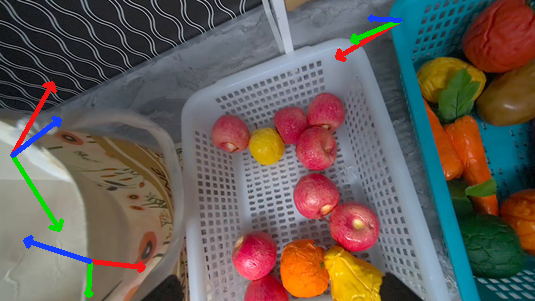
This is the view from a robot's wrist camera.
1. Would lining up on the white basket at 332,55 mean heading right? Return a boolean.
True
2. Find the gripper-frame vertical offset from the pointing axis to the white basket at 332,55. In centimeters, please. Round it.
In the tool frame, the up-or-down offset from the tool line to the white basket at 332,55 is 9cm up.
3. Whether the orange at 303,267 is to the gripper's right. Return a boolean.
True
